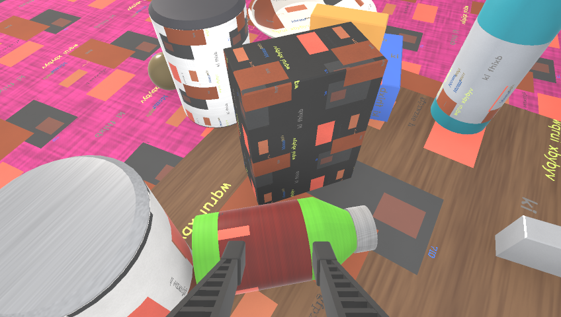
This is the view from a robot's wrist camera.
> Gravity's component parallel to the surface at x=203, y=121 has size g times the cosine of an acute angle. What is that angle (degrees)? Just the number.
0
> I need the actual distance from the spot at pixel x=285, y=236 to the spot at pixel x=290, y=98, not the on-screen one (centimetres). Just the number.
7.9
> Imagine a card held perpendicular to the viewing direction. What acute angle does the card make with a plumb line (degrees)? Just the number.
53
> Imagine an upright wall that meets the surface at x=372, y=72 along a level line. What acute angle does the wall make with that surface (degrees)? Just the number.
0
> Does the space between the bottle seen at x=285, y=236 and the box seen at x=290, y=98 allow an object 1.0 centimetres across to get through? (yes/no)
yes
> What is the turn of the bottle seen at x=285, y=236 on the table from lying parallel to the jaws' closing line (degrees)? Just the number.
10
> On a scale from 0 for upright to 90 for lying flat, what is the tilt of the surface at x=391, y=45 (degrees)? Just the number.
90
